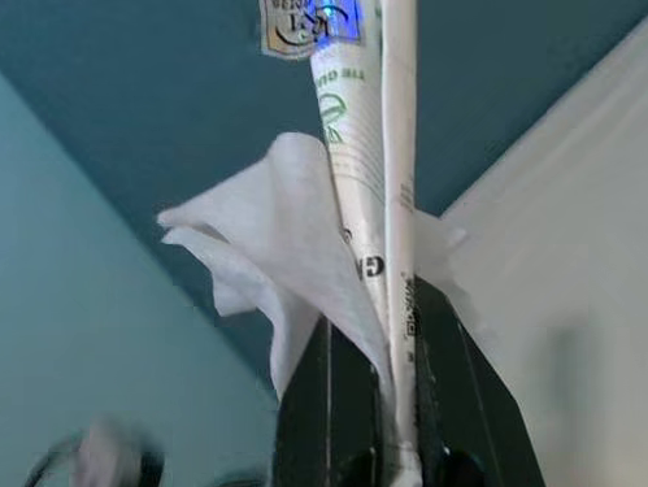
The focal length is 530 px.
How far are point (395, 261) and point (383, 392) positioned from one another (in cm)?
2.2

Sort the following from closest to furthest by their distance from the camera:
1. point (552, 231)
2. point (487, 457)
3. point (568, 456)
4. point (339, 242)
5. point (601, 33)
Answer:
point (487, 457)
point (339, 242)
point (568, 456)
point (552, 231)
point (601, 33)

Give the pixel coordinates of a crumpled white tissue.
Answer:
[281, 238]

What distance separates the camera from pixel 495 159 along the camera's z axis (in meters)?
0.691

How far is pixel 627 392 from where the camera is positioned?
0.275 meters

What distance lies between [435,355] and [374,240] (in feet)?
0.076

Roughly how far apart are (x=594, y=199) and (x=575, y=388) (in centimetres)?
23.7

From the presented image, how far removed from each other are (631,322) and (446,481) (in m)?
0.301

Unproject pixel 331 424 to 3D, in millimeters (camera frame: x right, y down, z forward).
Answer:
(1, 22, 67)

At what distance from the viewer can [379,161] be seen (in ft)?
0.325

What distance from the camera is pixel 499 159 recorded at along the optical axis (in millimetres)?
694

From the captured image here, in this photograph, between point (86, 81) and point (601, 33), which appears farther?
point (601, 33)

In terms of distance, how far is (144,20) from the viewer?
1.720 feet

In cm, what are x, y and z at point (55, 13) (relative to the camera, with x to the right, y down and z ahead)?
(-25.7, -22.0, 49.8)

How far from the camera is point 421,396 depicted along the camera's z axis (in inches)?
2.91

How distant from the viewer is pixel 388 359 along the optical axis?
0.077 metres

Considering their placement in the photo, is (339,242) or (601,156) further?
(601,156)

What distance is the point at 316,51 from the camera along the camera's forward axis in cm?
11.2

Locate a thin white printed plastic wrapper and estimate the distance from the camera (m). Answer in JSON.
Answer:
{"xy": [359, 108], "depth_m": 0.105}
